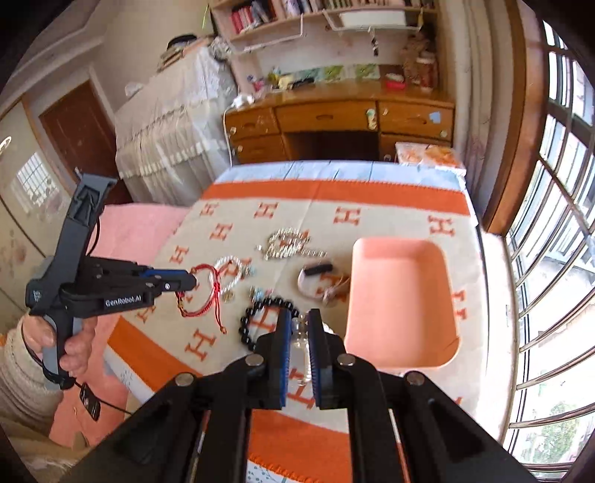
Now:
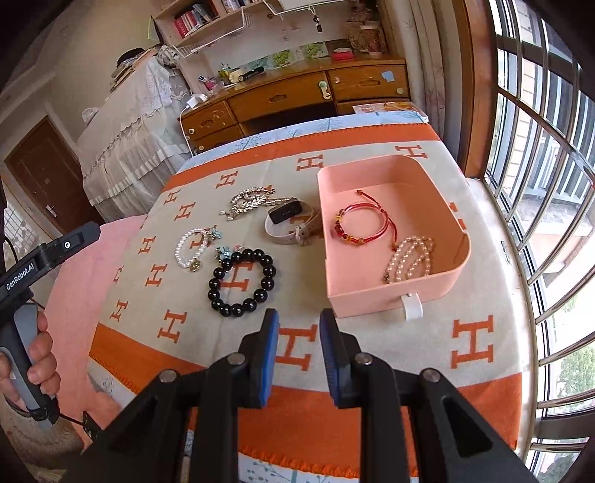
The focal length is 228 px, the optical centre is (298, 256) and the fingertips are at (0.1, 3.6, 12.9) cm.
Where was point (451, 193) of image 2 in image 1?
[464, 281]
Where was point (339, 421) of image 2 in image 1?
[330, 450]
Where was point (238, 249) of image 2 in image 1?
[270, 294]
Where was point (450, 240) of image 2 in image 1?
[445, 332]
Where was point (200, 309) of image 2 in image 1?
[229, 338]
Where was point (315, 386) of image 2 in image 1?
[315, 421]
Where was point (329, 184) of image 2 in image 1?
[361, 252]
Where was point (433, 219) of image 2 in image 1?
[440, 307]
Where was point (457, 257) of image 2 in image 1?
[448, 349]
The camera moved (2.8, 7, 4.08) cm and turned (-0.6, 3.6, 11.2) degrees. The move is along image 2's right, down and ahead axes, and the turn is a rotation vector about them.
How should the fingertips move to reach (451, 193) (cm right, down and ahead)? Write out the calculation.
Same point in image 1: (464, 281)
Lens distortion: too large to triangulate
Depth by eye ≈ 24.4 cm
Right of the camera ≈ 20.4 cm
Down from the camera ≈ -8.3 cm
From the fingertips = (right, down, depth) - fingertips = (20.4, -8.3, 24.4) - (0.1, 3.6, 12.9) = (20.3, -11.9, 11.5) cm
Would closing now pinch that exact spot? no
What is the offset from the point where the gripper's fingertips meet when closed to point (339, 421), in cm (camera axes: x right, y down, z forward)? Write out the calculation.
Same point in image 1: (330, 450)
Lens distortion: too large to triangulate
Depth by eye ≈ 15.2 cm
Right of the camera ≈ 3.5 cm
Down from the camera ≈ 13.9 cm
From the fingertips = (right, down, depth) - fingertips = (3.5, 13.9, 15.2) - (0.1, 3.6, 12.9) = (3.4, 10.3, 2.3) cm
Would closing now pinch that exact spot? no
